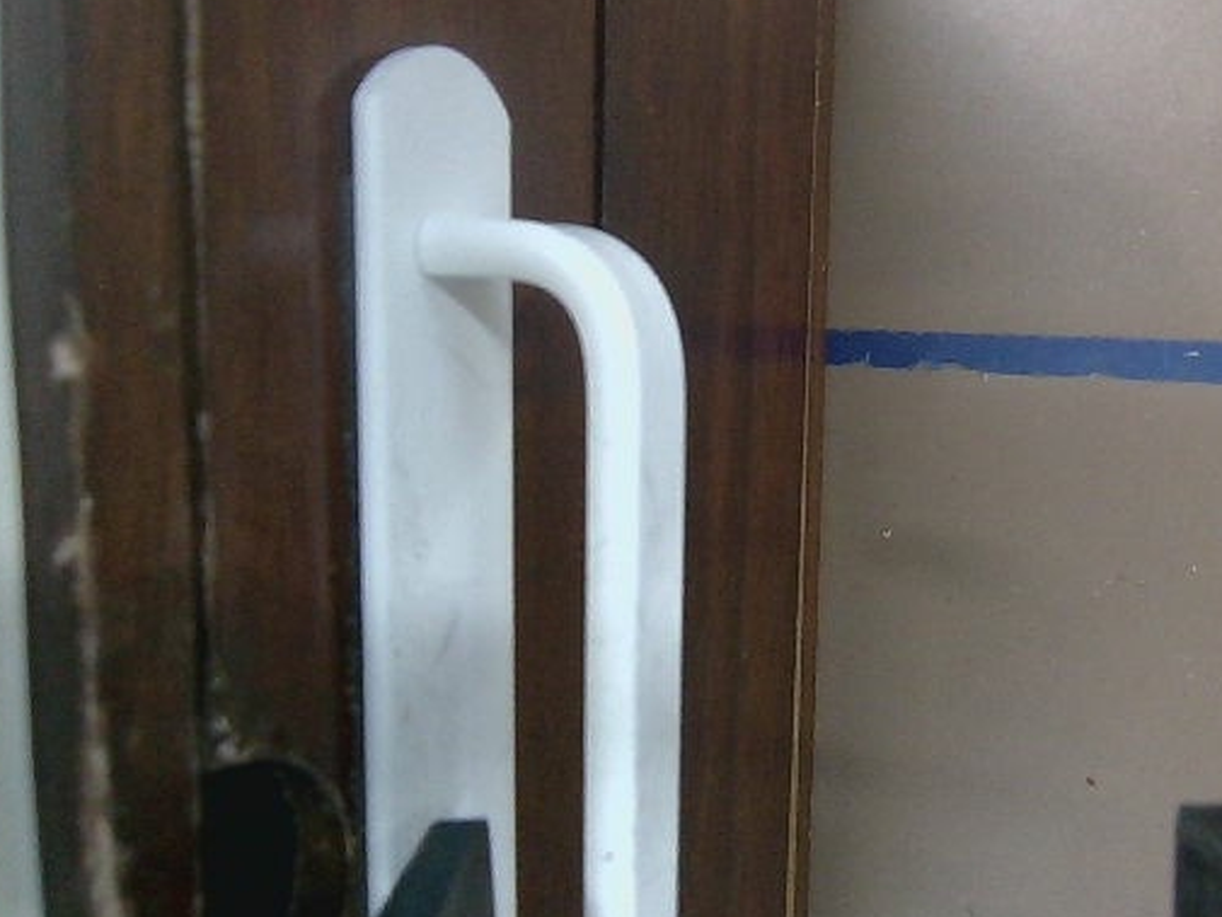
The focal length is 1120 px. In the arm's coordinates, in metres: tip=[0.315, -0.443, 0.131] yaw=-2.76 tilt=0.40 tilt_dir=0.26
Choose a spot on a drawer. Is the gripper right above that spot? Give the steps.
Drawer: at (693, 211)
Where the gripper would land: (1002, 629)
Gap right in the image ≈ -0.042 m
Gap up in the image ≈ 0.098 m
Image right, in the arm's axes = (cos(yaw), sin(yaw)) = (cos(-2.76), sin(-2.76)) = (-0.928, -0.372)
Image up, in the arm's axes = (-sin(yaw), cos(yaw)) = (0.372, -0.928)
Move = gap right × image right + gap up × image up = -0.042 × (-0.928, -0.372) + 0.098 × (0.372, -0.928) = (0.075, -0.075) m
Target = tip + move = (0.315, -0.443) + (0.075, -0.075) = (0.390, -0.518) m
Length of the move = √(0.075² + (-0.075)²) = 0.106 m
Lined up (within 0.02 m)? 0.106 ≥ 0.02, so no
